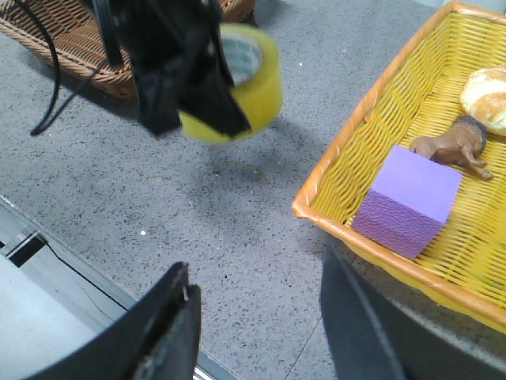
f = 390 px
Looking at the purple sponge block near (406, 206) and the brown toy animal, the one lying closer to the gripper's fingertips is the purple sponge block.
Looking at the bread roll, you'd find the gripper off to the left in this shot.
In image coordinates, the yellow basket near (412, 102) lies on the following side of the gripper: right.
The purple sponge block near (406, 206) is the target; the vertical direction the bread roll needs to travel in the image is down.
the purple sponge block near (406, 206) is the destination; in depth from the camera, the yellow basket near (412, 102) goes closer
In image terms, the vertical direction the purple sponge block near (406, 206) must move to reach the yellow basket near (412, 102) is up.
